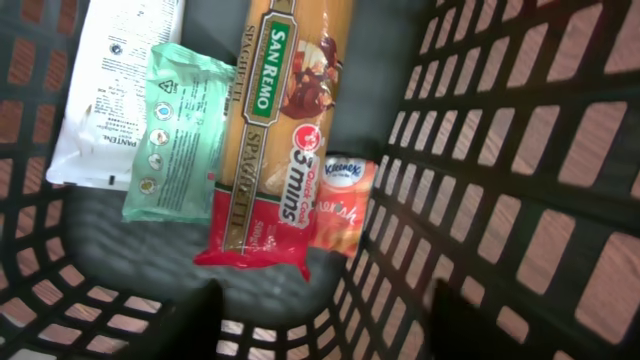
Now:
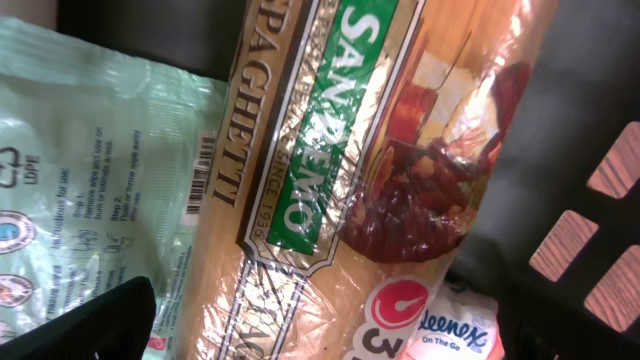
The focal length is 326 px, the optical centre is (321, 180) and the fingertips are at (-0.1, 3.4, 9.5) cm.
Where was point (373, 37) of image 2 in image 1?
[283, 38]
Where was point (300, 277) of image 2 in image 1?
[265, 128]
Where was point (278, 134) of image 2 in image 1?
[253, 73]
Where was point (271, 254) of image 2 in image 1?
[254, 119]
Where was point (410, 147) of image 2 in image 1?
[299, 72]
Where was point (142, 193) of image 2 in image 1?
[207, 101]
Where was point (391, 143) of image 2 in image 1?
[294, 73]
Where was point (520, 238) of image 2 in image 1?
[385, 134]
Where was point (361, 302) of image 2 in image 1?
[290, 137]
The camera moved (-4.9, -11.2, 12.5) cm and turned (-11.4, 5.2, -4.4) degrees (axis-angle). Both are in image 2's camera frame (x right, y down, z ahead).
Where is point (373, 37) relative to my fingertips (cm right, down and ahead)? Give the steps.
Same point in image 1: (283, 38)
Lens distortion: small
Without the rotation = (283, 38) rotated by (11.4, -5.2, 4.4) degrees = (261, -55)
Parallax in x = 261 - 373 = -112 px
Pixels from centre = 261 - 321 = -60 px
Depth = (focal length × move right - pixels from centre × move ahead) / parallax = (326 × (-4.9) - (-60) × 12.5) / (-112) = (-1597.4 - (-750)) / (-112) = -847.4 / (-112) = 7.6 cm
Right of the camera = (x - centre x) × depth / focal length = (373 - 321) × 7.6 / 326 = 1.2 cm
Down from the camera = (y - centre y) × depth / focal length = (37 - 180) × 7.6 / 326 = -3.3 cm
From the fingertips = (right, down, depth) - fingertips = (1.2, -3.3, 7.6) - (-0.1, 3.4, 9.5) = (1.3, -6.7, -1.9) cm
If I closed now, would that point be between the fingertips? no
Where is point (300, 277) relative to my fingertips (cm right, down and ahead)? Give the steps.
Same point in image 1: (265, 128)
Lens distortion: small
Without the rotation = (265, 128) rotated by (11.4, -5.2, 4.4) degrees = (237, 51)
Parallax in y = 51 - 277 = -226 px
Pixels from centre = 51 - 180 = -129 px
Depth = (focal length × move down - pixels from centre × move ahead) / parallax = (326 × (-11.2) - (-129) × 12.5) / (-226) = (-3651.2 - (-1612.5)) / (-226) = -2038.7 / (-226) = 9.0 cm
Right of the camera = (x - centre x) × depth / focal length = (300 - 321) × 9.0 / 326 = -0.6 cm
Down from the camera = (y - centre y) × depth / focal length = (277 - 180) × 9.0 / 326 = 2.7 cm
From the fingertips = (right, down, depth) - fingertips = (-0.6, 2.7, 9.0) - (-0.1, 3.4, 9.5) = (-0.5, -0.7, -0.5) cm
If I closed now, would that point be between the fingertips? yes
